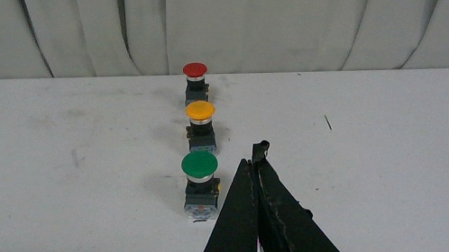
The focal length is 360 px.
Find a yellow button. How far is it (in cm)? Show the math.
Position in the image: (201, 110)
Edges: (186, 110), (215, 110)
Apparent span = 215 - 186 = 29 px
Physical span ≈ 3.6 cm
Depth = focal length * physical span / apparent span = 360 * 3.6 / 29 = 44.7 cm
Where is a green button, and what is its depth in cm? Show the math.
Position in the image: (199, 164)
Edges: (181, 164), (217, 164)
Apparent span = 217 - 181 = 36 px
Physical span ≈ 3.7 cm
Depth = focal length * physical span / apparent span = 360 * 3.7 / 36 = 37.0 cm
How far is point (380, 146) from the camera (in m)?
0.503
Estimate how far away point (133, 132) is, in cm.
54.3
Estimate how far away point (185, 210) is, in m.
0.392
